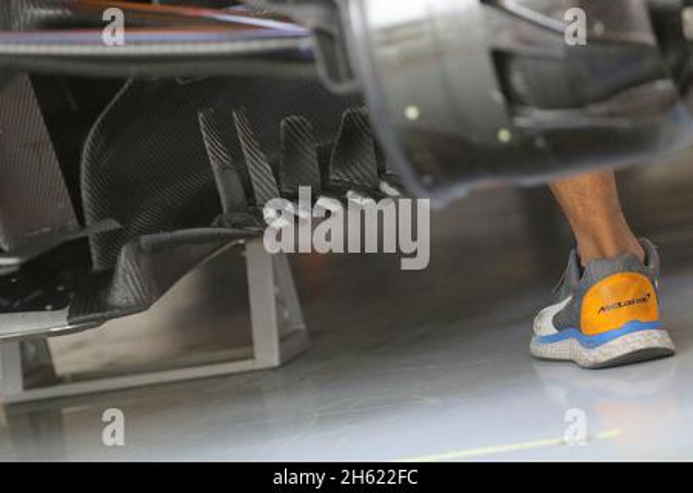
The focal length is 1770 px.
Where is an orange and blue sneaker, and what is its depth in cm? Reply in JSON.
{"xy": [604, 313], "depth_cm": 242.2}
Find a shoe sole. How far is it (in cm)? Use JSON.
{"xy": [609, 350], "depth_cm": 239.9}
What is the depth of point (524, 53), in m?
1.675
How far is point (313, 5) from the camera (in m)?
1.709
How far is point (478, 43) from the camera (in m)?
1.665
